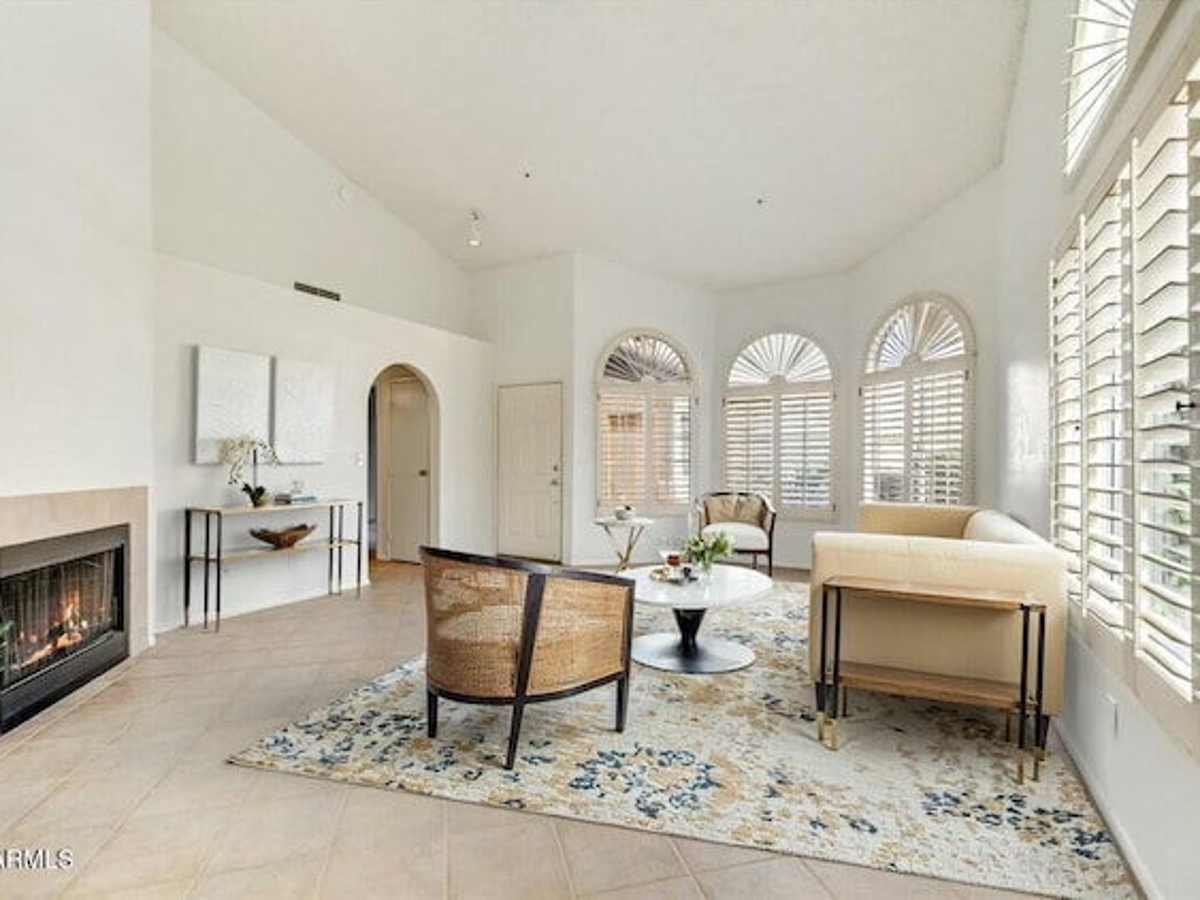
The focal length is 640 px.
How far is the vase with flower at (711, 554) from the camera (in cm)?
372.1
